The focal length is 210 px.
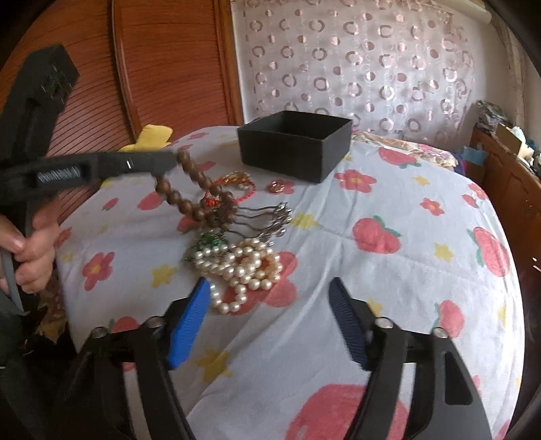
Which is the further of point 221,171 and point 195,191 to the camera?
point 221,171

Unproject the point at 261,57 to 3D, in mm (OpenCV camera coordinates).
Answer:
(-85, -1780, 1628)

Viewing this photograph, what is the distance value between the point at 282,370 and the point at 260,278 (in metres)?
0.069

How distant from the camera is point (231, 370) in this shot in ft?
0.349

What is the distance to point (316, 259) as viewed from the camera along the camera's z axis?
0.542 ft

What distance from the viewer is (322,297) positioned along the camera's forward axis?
14.1 centimetres

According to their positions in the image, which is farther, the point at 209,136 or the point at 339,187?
the point at 209,136

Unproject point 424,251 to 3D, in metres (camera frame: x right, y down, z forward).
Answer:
(0.146, 0.022, 0.157)

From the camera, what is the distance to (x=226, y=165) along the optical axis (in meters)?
0.307

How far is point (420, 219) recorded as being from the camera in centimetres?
18.7

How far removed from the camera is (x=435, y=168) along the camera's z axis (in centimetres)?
27.2

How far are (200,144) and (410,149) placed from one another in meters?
1.162

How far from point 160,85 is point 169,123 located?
21.1cm

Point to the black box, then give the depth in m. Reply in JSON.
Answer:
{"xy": [293, 148], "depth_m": 0.232}

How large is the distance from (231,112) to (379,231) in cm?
138.6

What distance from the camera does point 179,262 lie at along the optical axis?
0.174 meters

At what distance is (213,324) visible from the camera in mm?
131

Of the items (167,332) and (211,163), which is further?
(211,163)
